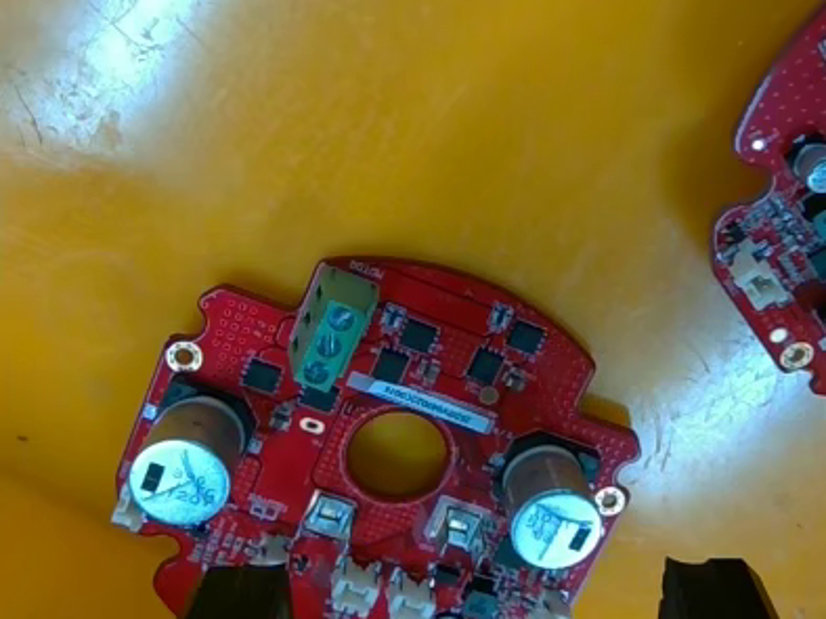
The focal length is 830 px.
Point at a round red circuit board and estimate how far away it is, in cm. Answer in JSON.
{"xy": [451, 353], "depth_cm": 14.9}
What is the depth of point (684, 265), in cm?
14.8
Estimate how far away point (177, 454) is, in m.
0.130
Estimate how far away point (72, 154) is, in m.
0.135
